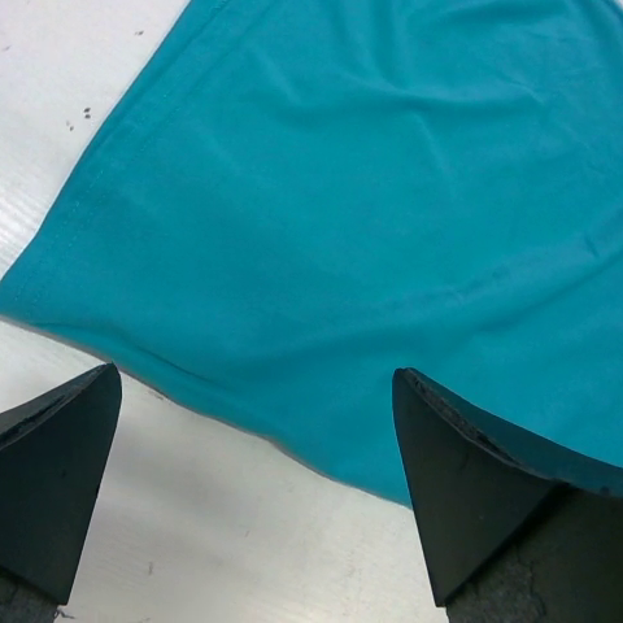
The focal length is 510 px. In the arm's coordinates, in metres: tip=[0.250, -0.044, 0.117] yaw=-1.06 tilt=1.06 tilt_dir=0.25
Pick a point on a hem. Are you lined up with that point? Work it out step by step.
Hem: at (200, 377)
Where the gripper would land, going straight down: (178, 376)
Offset right in the image ≈ 0.010 m
Offset up in the image ≈ 0.000 m
Image right, in the arm's axes = (cos(yaw), sin(yaw)) = (cos(-1.06), sin(-1.06)) = (0.489, -0.872)
Image up, in the arm's axes = (-sin(yaw), cos(yaw)) = (0.872, 0.489)
Move = offset right × image right + offset up × image up = 0.010 × (0.489, -0.872) + 0.000 × (0.872, 0.489) = (0.005, -0.009) m
Goal = tip + move = (0.250, -0.044) + (0.005, -0.009) = (0.255, -0.053) m
Length of the move = √(0.005² + (-0.009)²) = 0.010 m
Lined up (within 0.02 m)? 0.010 < 0.02, so yes
